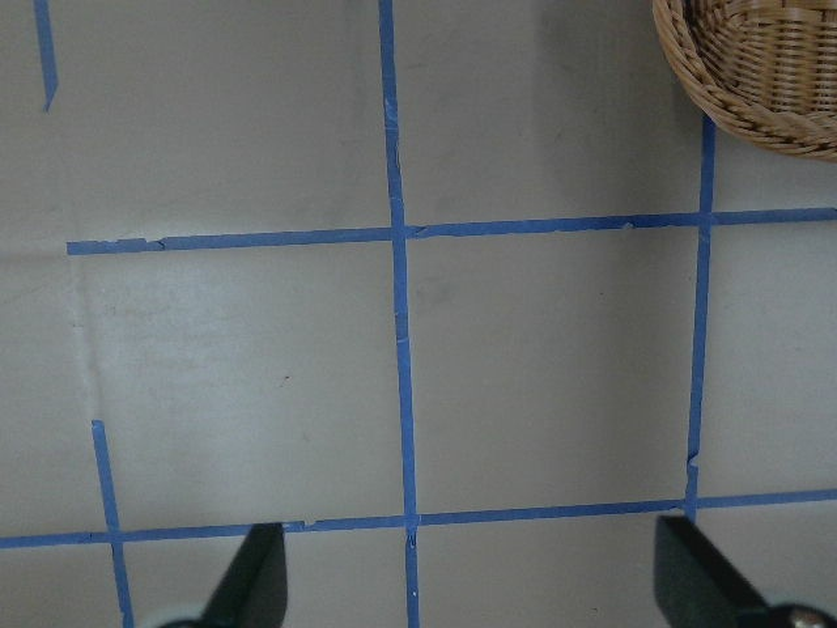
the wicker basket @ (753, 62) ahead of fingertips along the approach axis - 0.29 metres
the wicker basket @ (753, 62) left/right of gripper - right
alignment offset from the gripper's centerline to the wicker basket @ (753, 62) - right 0.23 metres, up 0.21 metres
